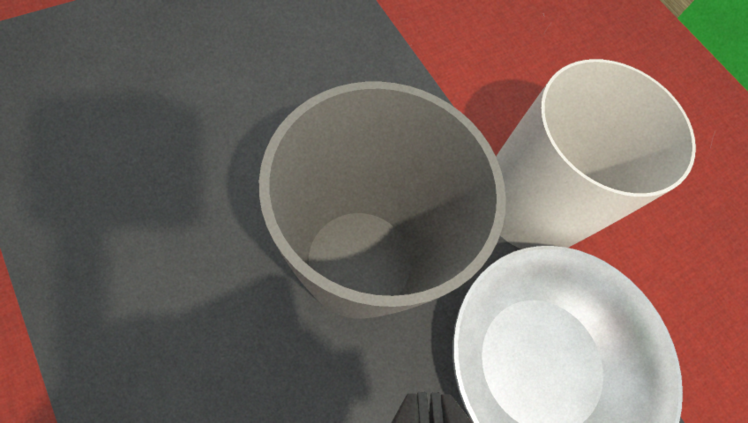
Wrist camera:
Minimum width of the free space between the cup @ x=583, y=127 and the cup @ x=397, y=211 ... 0.042 m
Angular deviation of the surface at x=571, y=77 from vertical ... 0°
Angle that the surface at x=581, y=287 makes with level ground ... 44°
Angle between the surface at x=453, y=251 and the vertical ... 7°
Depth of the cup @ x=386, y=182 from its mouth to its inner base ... 0.107 m
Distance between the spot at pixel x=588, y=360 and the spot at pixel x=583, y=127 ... 0.143 m
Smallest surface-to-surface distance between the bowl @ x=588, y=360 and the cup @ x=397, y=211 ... 0.022 m
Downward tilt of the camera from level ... 66°
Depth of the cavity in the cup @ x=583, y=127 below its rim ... 0.092 m
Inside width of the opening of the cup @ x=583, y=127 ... 0.077 m
